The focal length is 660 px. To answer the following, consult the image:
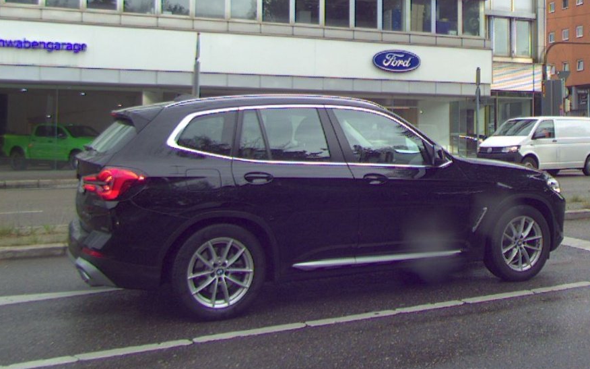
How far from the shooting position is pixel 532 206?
6355 mm

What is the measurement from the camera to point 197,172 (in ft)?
16.1

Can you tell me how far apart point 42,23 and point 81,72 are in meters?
1.99

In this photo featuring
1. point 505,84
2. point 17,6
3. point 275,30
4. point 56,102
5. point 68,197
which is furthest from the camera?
point 56,102

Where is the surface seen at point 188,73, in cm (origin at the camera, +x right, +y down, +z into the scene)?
(-383, -393, 2461)

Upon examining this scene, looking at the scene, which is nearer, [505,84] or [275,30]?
[275,30]

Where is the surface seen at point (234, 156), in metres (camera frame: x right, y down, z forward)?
(-0.45, -0.21, 5.19)

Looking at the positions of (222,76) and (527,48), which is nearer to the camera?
(222,76)

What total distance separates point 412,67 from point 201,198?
23.0 metres

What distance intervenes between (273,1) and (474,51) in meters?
10.4

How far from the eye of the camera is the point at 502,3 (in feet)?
105

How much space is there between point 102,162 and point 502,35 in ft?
102

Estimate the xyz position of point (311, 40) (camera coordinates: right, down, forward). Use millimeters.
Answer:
(669, -5389, 25617)

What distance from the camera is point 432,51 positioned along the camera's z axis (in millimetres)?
27009

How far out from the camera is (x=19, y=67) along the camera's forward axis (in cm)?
2323

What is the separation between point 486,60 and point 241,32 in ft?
34.9

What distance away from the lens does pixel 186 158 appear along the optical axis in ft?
16.9

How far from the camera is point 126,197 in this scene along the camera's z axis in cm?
490

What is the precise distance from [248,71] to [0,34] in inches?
326

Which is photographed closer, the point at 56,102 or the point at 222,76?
the point at 222,76

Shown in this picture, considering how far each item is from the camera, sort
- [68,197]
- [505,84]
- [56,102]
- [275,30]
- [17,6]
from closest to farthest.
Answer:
1. [68,197]
2. [17,6]
3. [275,30]
4. [505,84]
5. [56,102]

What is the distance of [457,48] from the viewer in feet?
89.4

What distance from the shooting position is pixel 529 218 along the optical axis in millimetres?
6167
